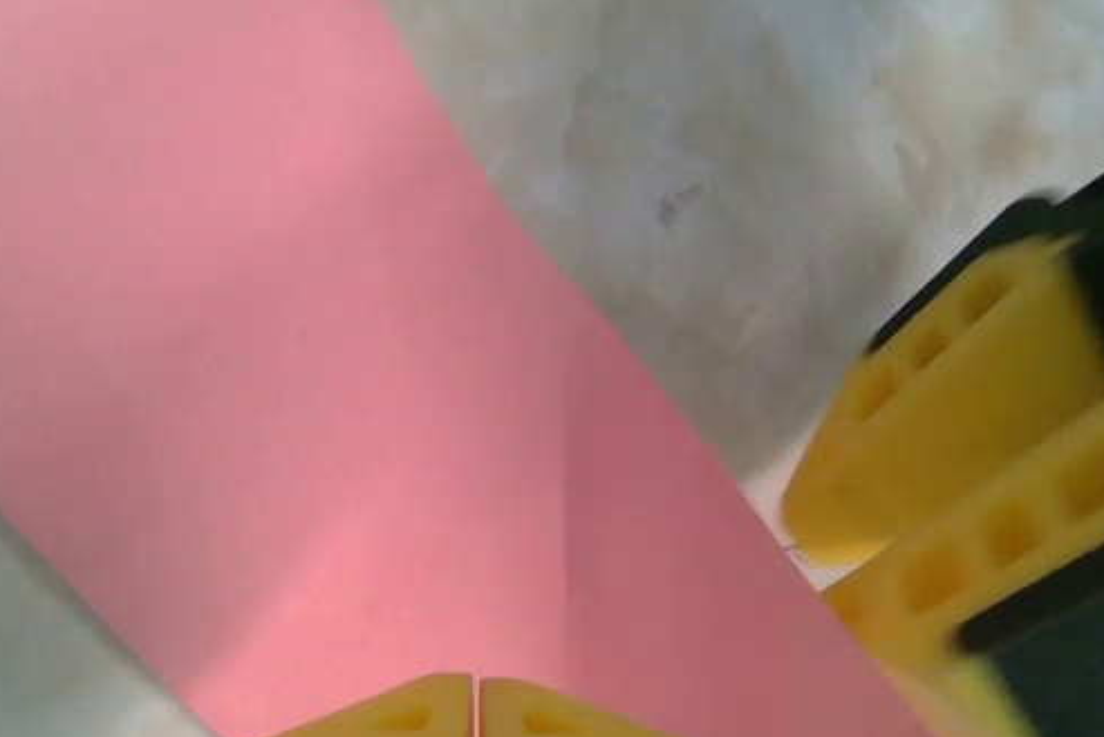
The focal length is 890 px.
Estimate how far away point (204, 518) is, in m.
0.137
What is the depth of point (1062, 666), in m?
0.088
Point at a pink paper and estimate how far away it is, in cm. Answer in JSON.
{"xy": [131, 198], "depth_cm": 13.7}
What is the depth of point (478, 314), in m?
0.161
